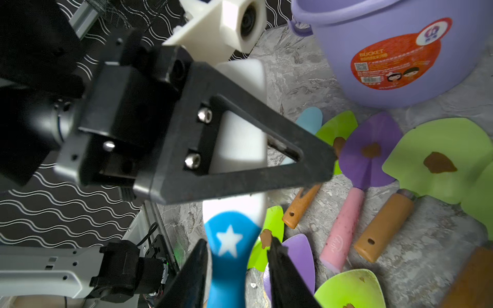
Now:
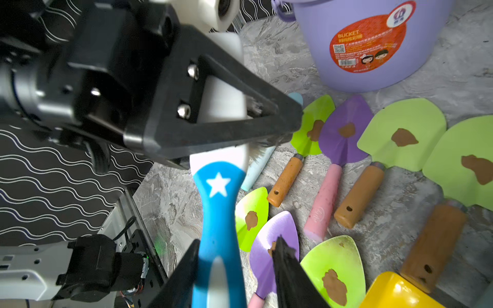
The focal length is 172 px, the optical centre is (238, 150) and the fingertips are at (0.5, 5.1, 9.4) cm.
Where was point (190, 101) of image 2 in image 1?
[199, 149]
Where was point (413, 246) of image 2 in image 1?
[448, 291]
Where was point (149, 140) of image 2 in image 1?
[156, 194]
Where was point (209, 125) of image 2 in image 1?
[219, 177]
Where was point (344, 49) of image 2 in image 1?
[367, 67]
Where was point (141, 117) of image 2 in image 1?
[149, 170]
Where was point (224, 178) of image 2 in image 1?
[235, 233]
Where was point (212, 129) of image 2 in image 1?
[222, 181]
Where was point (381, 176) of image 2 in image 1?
[409, 207]
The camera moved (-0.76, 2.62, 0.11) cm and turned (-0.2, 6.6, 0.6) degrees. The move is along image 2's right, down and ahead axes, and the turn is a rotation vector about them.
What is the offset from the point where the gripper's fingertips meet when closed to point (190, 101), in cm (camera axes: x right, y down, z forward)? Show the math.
In image 1: (199, 149)
Lens distortion: small
Corrected for the turn = (199, 149) rotated by (0.2, -6.6, -0.6) degrees = (177, 149)
Parallax in y = 149 - 101 = 48 px
Pixels from centre = 149 - 150 = -1 px
Depth = (focal length * move down - pixels from centre * move ahead) / parallax = (172 * 2.62 - (-1) * 0.11) / 48 = (450.64 - (-0.11)) / 48 = 450.75 / 48 = 9.4 cm
Right of the camera ~ -2.7 cm
Down from the camera ~ -2.5 cm
From the fingertips = (right, down, depth) - fingertips = (-2.7, -2.5, 9.4) - (0.5, 5.1, 9.4) = (-3.2, -7.6, 0.0) cm
Between the fingers? no
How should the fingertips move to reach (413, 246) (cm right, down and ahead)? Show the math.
In image 1: (448, 291)
Lens distortion: small, but non-square pixels can throw off triangulation
Depth ~ 17.0 cm
Right of the camera ~ 17.3 cm
Down from the camera ~ 8.8 cm
From the fingertips = (right, down, depth) - fingertips = (17.3, 8.8, 17.0) - (0.5, 5.1, 9.4) = (16.8, 3.7, 7.6) cm
Between the fingers? no
